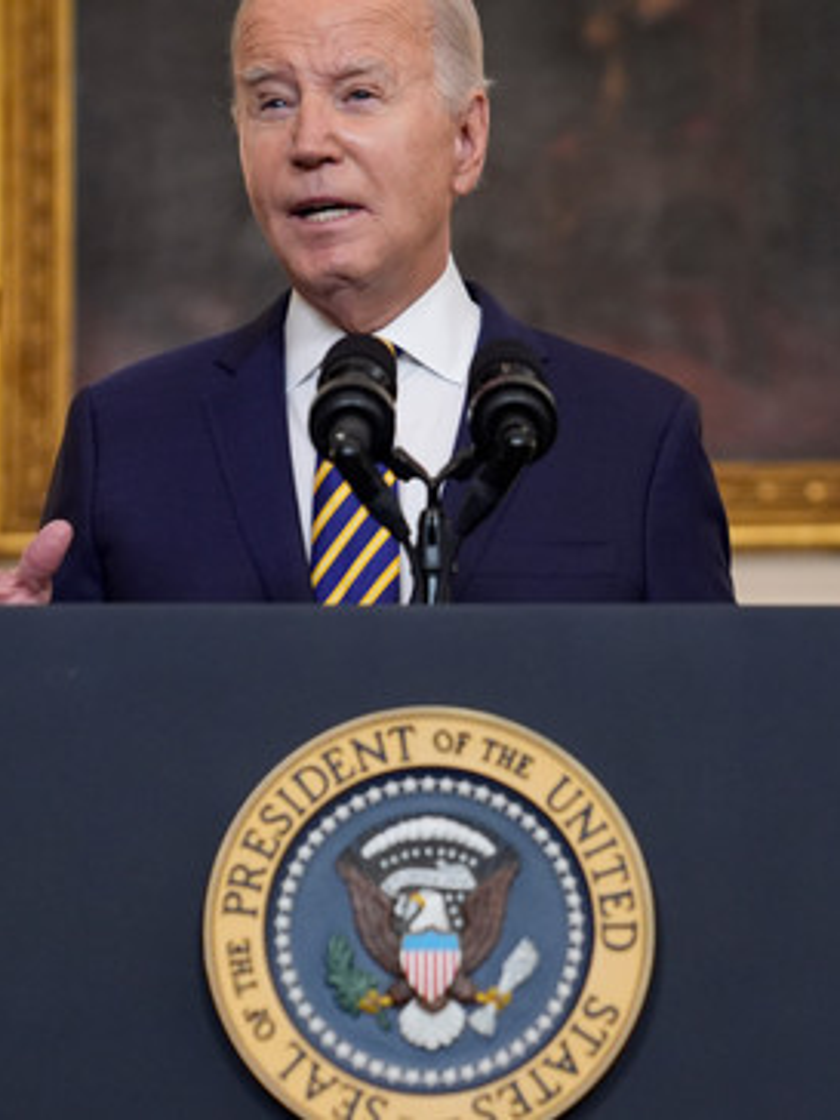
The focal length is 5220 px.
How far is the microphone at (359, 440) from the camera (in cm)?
376.8
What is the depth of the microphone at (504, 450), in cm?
379.7
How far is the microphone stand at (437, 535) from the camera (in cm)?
372.5
